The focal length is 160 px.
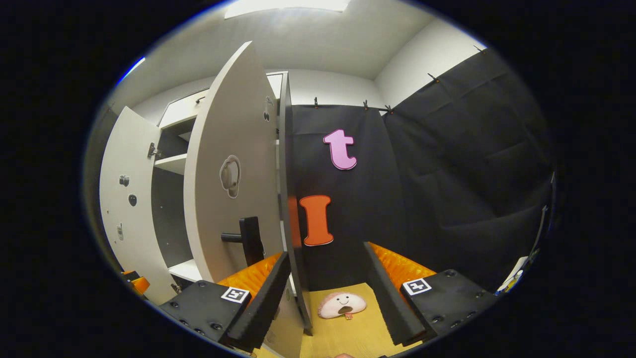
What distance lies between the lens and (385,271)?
0.294 ft

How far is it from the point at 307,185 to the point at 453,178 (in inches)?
30.59

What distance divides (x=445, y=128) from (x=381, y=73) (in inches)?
63.21

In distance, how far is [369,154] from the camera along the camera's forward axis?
91.5 centimetres

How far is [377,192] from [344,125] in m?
0.519

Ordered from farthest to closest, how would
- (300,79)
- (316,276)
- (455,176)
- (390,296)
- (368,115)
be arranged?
1. (300,79)
2. (368,115)
3. (316,276)
4. (455,176)
5. (390,296)

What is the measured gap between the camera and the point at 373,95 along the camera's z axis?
1.534 meters

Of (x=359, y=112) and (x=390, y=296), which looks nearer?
(x=390, y=296)

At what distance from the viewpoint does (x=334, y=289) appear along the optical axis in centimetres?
77.0

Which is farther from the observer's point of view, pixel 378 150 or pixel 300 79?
pixel 300 79

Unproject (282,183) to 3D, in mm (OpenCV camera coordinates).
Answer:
(-84, 1, 362)

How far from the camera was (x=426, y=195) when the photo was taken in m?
0.722

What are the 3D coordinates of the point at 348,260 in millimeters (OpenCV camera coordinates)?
(173, 511, 814)

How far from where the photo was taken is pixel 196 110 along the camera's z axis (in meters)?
0.366

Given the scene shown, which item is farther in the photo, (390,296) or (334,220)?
(334,220)

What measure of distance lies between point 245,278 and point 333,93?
1841 mm

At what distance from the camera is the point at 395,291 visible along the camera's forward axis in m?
0.063

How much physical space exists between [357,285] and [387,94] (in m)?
2.094

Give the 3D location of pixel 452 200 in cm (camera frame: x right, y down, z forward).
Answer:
(65.1, 9.8, 56.8)

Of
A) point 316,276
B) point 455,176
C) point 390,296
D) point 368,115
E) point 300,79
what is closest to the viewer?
point 390,296

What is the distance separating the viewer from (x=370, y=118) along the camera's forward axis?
969 mm

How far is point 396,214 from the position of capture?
84.6 cm

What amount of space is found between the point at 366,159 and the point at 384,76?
155.3 cm
